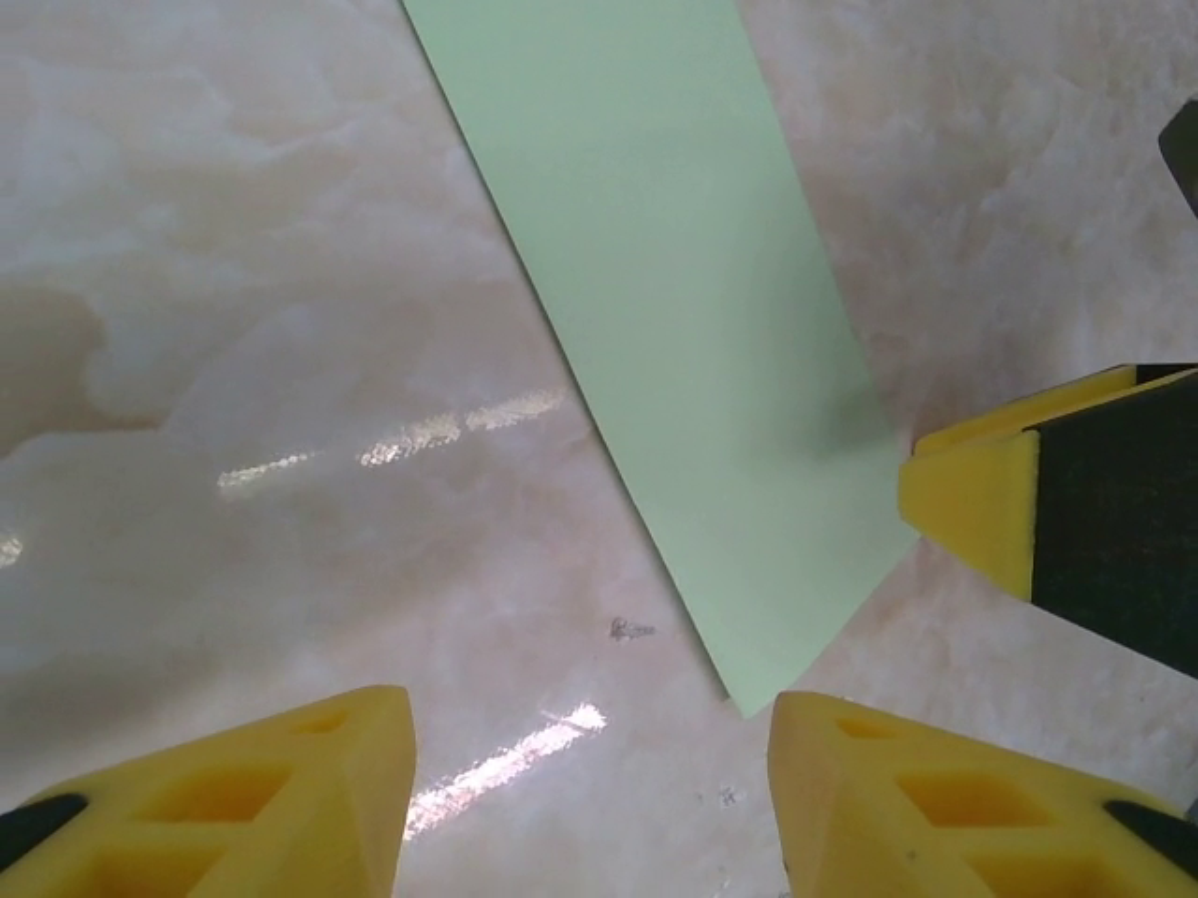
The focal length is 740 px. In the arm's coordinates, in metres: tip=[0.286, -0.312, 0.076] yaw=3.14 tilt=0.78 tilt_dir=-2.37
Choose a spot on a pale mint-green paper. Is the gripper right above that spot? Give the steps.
Pale mint-green paper: at (618, 120)
Spot straight below the gripper: (414, 646)
Gap right in the image ≈ 0.047 m
Gap up in the image ≈ 0.117 m
Image right, in the arm's axes = (cos(yaw), sin(yaw)) = (cos(3.14), sin(3.14)) = (-1.000, 0.002)
Image up, in the arm's axes = (-sin(yaw), cos(yaw)) = (-0.002, -1.000)
Move = gap right * image right + gap up * image up = 0.047 * (-1.000, 0.002) + 0.117 * (-0.002, -1.000) = (-0.047, -0.117) m
New position = tip + move = (0.286, -0.312) + (-0.047, -0.117) = (0.239, -0.429) m
Length of the move = sqrt((-0.047)^2 + (-0.117)^2) = 0.126 m
Lined up (within 0.02 m)? 0.126 >= 0.02, so no
